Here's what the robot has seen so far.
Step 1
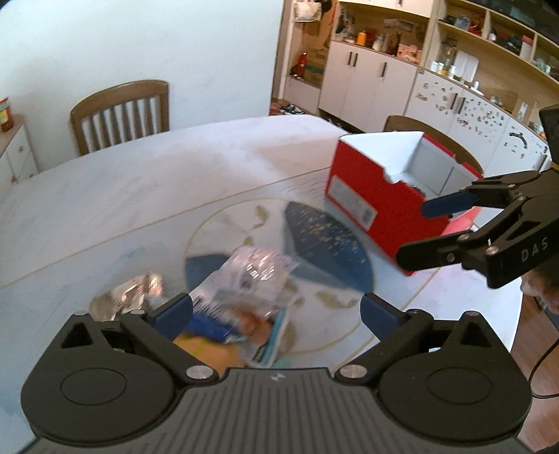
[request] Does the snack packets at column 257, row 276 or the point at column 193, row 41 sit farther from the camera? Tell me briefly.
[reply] That's the point at column 193, row 41.
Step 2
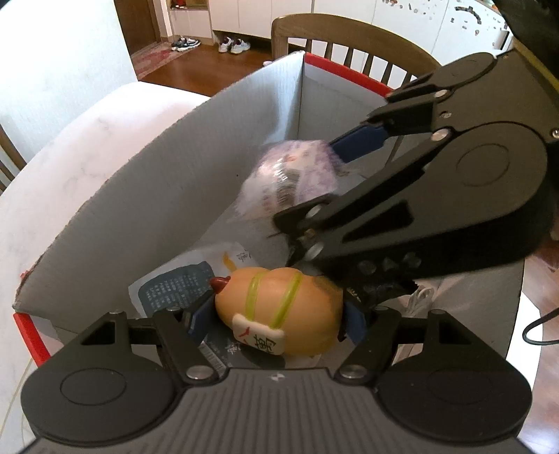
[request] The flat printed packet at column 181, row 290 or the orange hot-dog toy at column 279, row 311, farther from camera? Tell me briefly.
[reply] The more distant is the flat printed packet.
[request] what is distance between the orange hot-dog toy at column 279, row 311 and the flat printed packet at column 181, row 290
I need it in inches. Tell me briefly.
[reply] That's roughly 2.6 inches.
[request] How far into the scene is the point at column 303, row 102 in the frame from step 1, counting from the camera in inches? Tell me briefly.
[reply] It's roughly 108.6 inches from the lens.
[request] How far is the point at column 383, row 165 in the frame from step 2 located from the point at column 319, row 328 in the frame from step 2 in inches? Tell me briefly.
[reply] Around 6.7 inches, point to point.
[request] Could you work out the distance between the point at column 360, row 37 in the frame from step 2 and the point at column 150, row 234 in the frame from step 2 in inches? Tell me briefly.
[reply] 24.8 inches
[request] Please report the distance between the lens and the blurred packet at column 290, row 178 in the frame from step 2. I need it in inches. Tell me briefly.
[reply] Estimated at 5.9 inches.
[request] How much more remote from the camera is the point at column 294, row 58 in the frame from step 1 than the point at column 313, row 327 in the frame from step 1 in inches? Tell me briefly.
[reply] 92.8 inches, approximately.
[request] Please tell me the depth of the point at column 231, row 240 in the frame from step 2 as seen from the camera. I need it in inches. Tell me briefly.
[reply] Roughly 8.6 inches from the viewpoint.
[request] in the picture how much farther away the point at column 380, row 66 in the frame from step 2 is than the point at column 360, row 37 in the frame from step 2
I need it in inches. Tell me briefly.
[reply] The gap is 33.0 inches.
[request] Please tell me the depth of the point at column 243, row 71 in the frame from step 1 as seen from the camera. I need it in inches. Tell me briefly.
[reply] It's roughly 45.5 inches from the lens.
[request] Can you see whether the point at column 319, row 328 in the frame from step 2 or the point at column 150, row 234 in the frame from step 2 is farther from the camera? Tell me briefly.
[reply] My answer is the point at column 150, row 234 in the frame from step 2.
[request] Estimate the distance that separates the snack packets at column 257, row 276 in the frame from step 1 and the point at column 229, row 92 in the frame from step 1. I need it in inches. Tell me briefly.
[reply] Estimated: 49.0 inches.
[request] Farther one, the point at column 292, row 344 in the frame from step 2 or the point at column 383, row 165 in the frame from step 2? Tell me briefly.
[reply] The point at column 383, row 165 in the frame from step 2, by depth.
